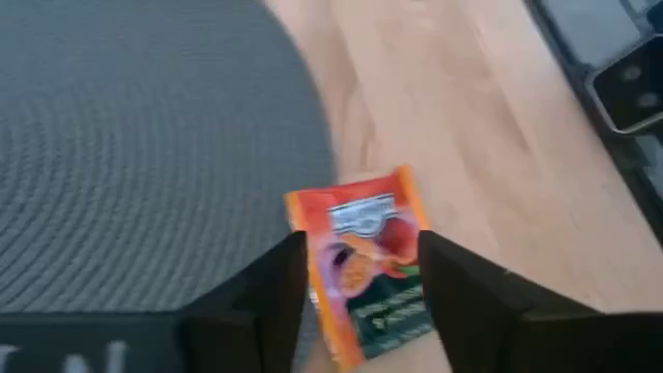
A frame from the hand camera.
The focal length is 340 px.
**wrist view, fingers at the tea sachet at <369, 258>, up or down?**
down

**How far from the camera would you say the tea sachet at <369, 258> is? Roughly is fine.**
14 cm

